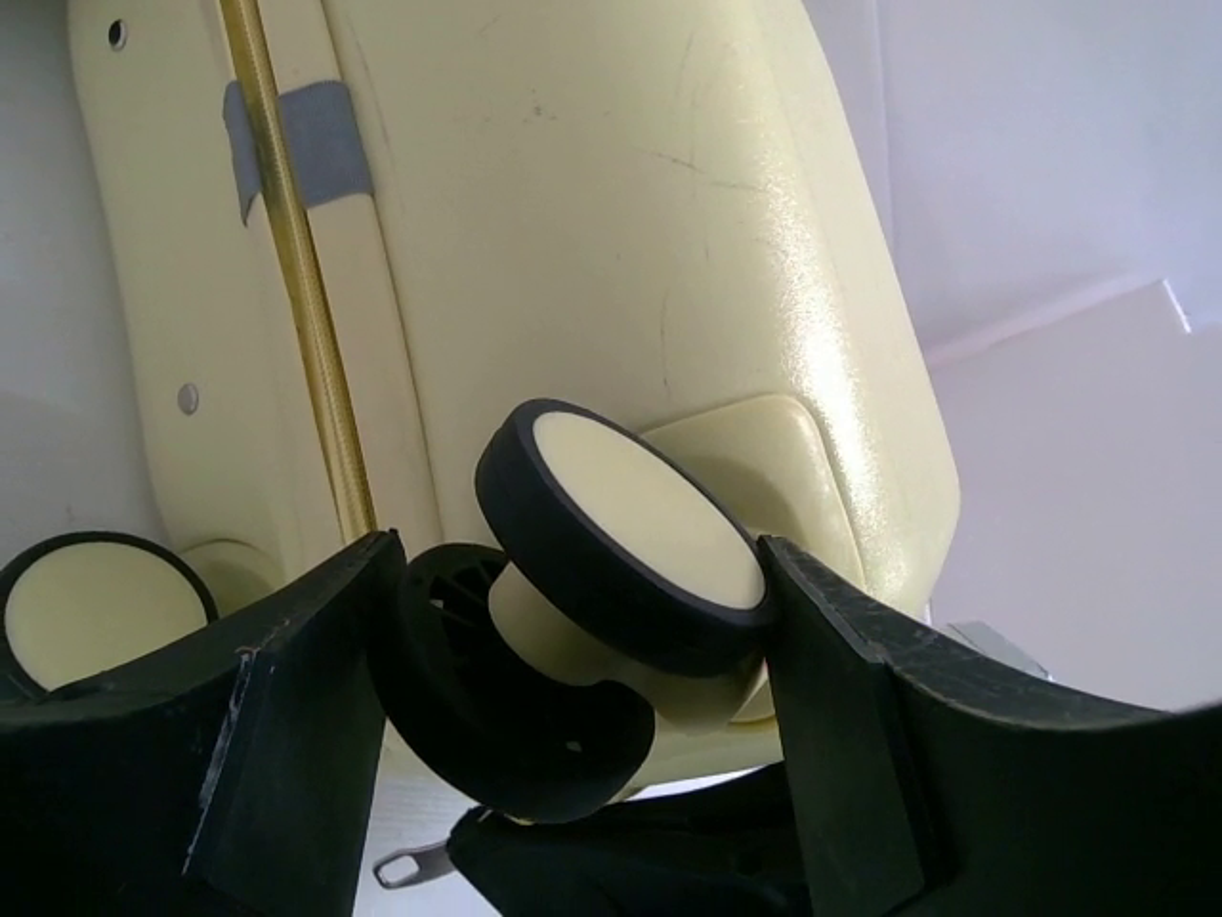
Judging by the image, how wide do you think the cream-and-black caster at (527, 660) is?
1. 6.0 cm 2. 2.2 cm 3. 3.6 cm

1

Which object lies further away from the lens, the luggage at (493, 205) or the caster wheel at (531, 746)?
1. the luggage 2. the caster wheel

1

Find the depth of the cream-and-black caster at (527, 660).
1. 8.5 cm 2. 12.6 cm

2

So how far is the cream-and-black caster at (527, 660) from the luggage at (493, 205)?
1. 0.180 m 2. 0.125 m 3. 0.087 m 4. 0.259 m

2

